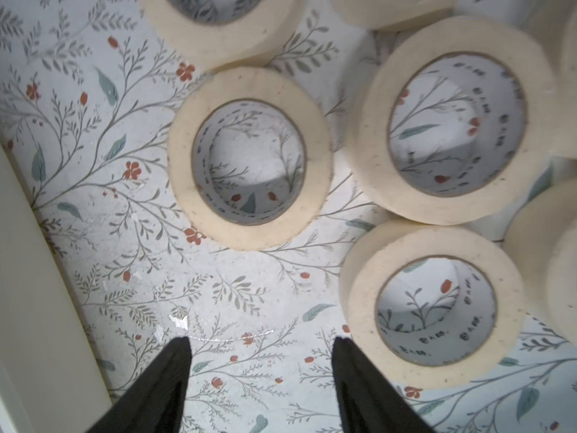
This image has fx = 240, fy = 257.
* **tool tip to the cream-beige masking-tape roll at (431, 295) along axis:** 9.6 cm
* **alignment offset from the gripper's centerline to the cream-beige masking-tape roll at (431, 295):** right 14.4 cm, down 6.5 cm
